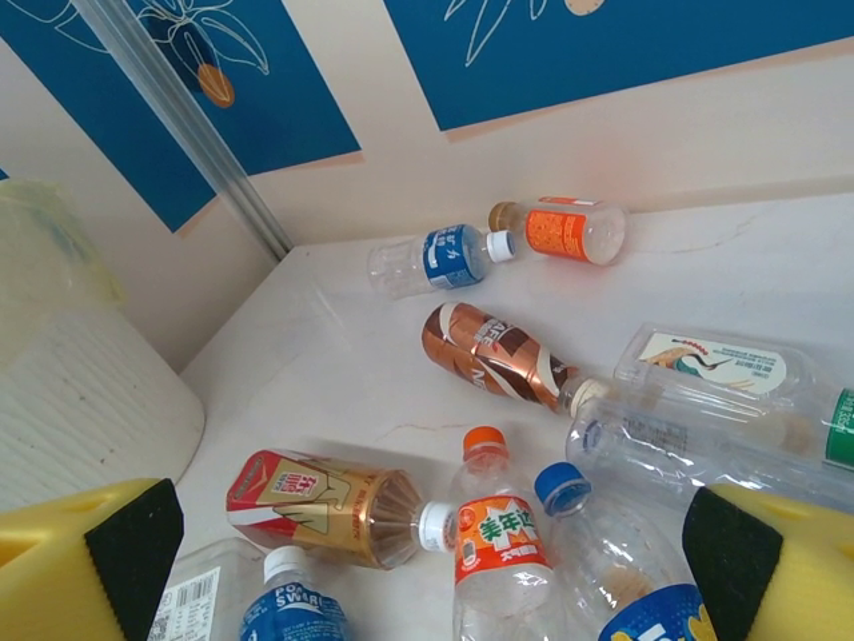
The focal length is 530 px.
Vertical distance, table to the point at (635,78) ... 13.3 cm
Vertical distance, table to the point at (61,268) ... 22.4 cm
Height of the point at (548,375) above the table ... 3.7 cm
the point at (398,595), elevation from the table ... 0.0 cm
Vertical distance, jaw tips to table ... 24.5 cm
